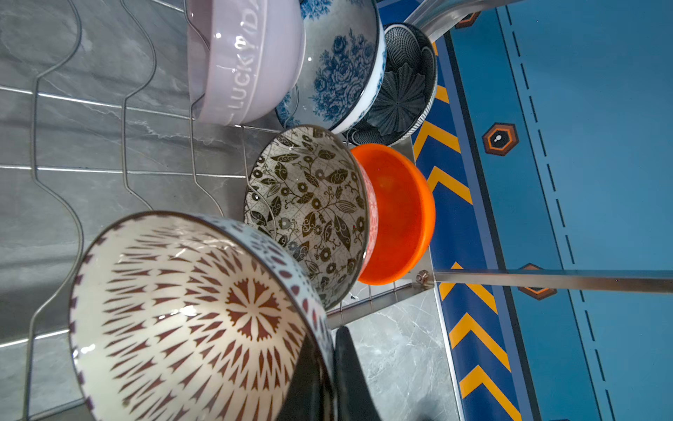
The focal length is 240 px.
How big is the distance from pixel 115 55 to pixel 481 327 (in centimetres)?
56.6

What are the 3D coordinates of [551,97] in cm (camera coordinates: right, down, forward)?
(28.6, -13.0, 30.3)

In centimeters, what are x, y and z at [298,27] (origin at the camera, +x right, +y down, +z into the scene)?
(-1.9, -10.4, 14.9)

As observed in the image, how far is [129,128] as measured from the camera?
0.19 metres

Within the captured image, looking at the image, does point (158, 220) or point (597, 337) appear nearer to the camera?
point (158, 220)

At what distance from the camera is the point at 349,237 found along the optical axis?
0.19 meters

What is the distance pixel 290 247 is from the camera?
20.8 cm

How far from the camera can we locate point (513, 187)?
13.56 inches

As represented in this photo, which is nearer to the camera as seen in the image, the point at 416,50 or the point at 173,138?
the point at 173,138

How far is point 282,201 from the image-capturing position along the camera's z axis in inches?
8.33

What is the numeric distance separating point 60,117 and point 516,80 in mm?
491

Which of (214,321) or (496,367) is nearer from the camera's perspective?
(214,321)

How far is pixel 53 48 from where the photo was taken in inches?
6.69

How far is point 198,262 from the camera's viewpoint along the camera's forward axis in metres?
0.12

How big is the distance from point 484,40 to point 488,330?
426 millimetres

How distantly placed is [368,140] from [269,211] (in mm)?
140

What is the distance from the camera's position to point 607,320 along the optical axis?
0.931 ft
